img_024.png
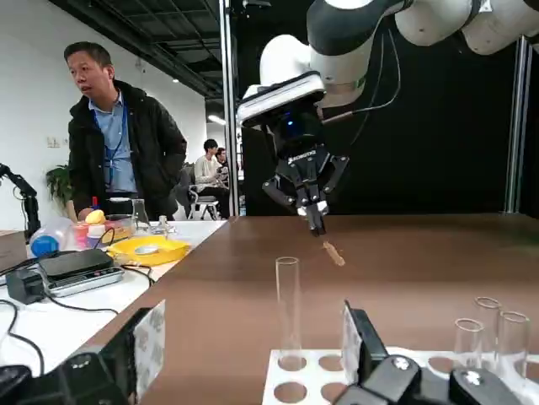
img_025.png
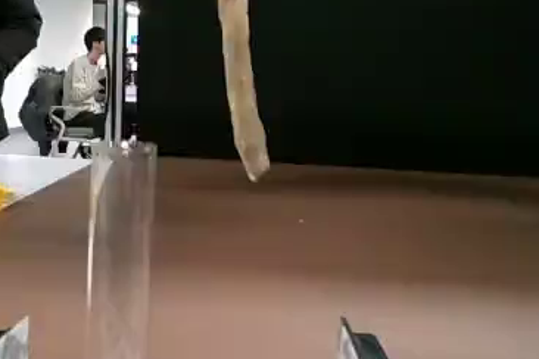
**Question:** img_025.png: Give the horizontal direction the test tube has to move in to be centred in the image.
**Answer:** right

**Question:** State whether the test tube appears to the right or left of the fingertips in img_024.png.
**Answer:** right

